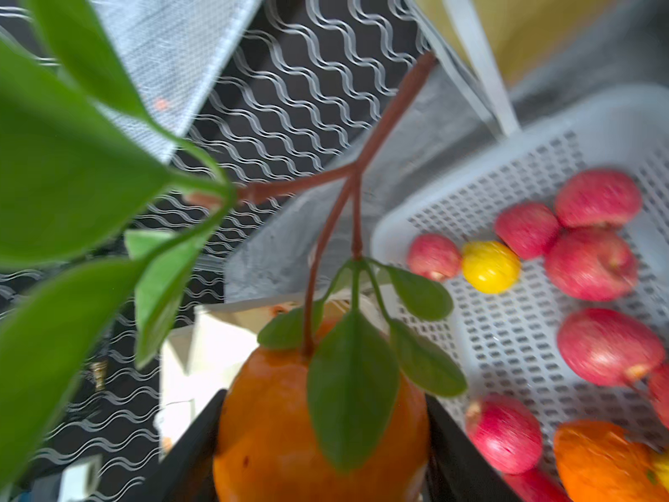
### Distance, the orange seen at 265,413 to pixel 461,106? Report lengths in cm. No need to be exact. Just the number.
47

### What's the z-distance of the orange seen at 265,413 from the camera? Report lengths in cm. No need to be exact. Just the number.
7

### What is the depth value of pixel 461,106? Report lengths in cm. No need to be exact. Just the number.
42

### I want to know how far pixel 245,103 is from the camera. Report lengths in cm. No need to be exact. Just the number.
49

